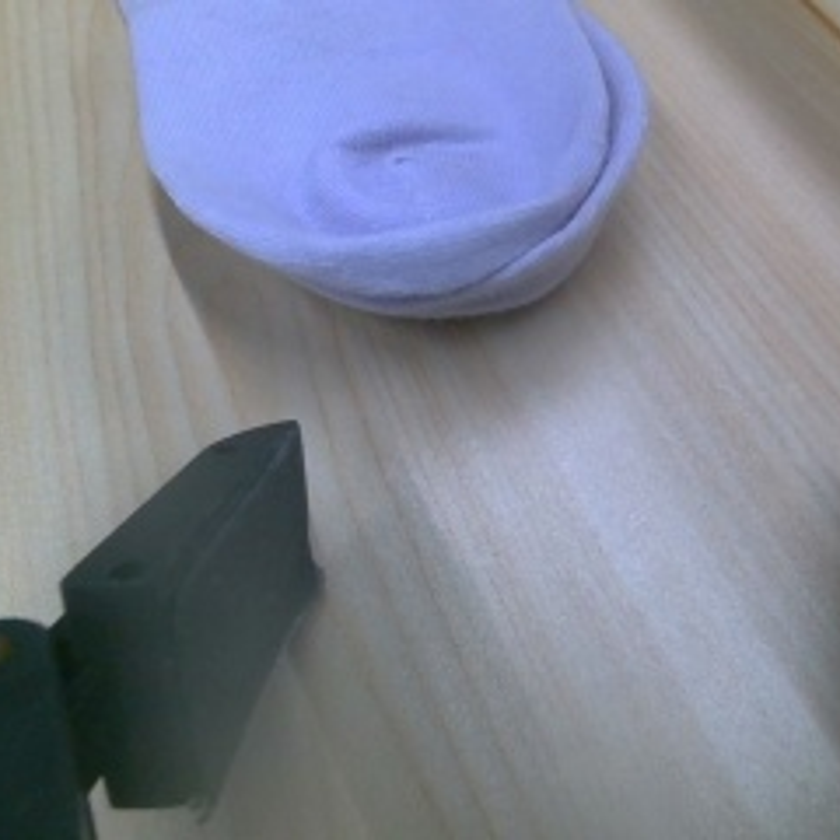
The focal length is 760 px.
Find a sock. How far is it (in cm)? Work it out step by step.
Pixel: (390, 141)
Edge pixels: (148, 159), (631, 159)
Size in the image = 631 − 148 = 483 px
Physical size ≈ 7.5 cm
Distance = focal length × physical size / size in the image = 760 × 7.5 / 483 = 11.8 cm
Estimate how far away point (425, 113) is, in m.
0.13
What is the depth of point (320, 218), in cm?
11.7
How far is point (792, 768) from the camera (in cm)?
9.0
